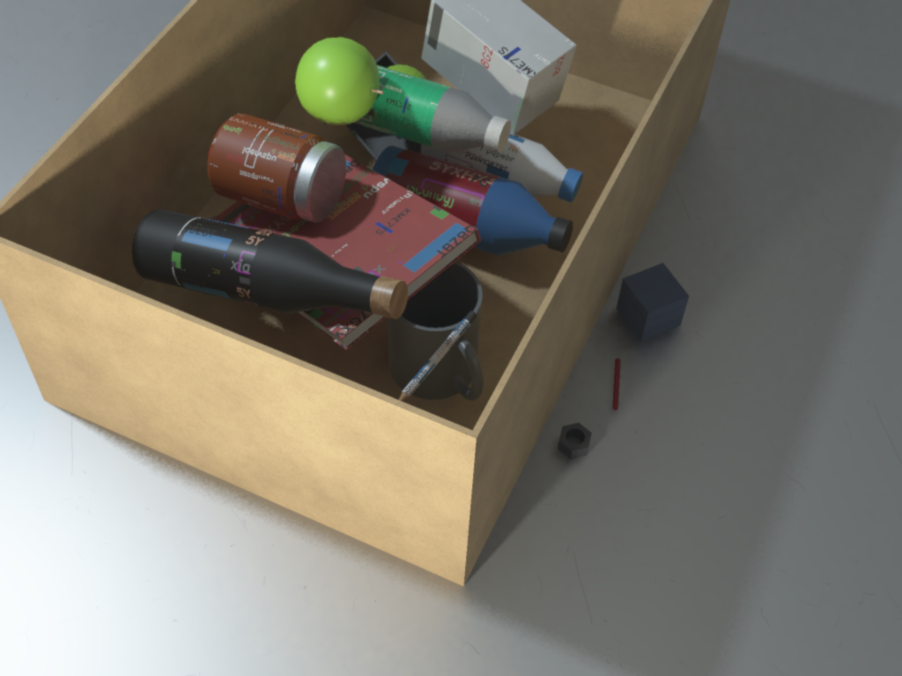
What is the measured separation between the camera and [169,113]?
107.2 cm

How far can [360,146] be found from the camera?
4.109 ft

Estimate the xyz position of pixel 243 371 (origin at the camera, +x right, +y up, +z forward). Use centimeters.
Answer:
(-14.6, -2.3, 86.2)

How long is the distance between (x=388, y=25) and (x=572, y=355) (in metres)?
0.505

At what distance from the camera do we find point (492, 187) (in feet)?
3.628

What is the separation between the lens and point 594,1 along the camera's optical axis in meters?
1.243

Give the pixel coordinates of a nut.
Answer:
(578, 433)

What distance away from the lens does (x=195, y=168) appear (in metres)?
1.151

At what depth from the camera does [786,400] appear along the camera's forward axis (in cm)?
108.4

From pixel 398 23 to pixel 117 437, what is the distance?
590 millimetres

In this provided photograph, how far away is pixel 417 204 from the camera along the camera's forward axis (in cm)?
104.6

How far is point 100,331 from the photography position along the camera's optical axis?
91.4 centimetres

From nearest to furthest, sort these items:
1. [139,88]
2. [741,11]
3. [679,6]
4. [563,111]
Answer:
[139,88] < [679,6] < [563,111] < [741,11]

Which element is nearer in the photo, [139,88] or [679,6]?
[139,88]

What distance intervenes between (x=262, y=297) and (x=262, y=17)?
1.127ft

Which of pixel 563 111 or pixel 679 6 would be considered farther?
pixel 563 111

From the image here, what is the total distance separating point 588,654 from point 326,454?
0.834 feet

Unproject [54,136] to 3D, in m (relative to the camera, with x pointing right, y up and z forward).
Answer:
(-0.405, 0.206, 1.252)
